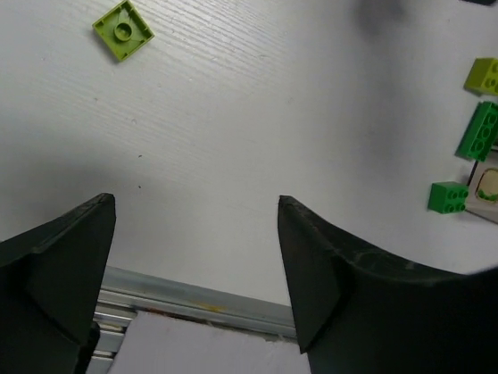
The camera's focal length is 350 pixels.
<question>How far forward, along the gripper's axis, is the yellow-green lego at (x=483, y=79) from the tips of the jaws?
[1] 21.5 cm [2] 38.4 cm [3] 121.9 cm [4] 68.4 cm</question>
<answer>1</answer>
<question>does the tool need to go right to center on the yellow-green lego at (x=483, y=79)
[1] No [2] Yes</question>
<answer>2</answer>
